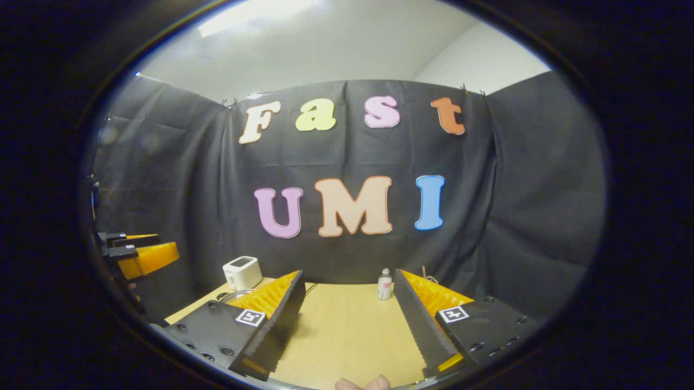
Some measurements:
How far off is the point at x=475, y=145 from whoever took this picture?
Approximately 79.5 cm
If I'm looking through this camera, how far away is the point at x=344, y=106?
Approximately 81.6 cm
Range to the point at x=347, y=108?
Approximately 81.8 cm
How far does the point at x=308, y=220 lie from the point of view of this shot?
Approximately 85.7 cm
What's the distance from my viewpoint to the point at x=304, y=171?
Approximately 84.4 cm
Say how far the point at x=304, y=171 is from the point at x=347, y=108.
Approximately 45.2 cm
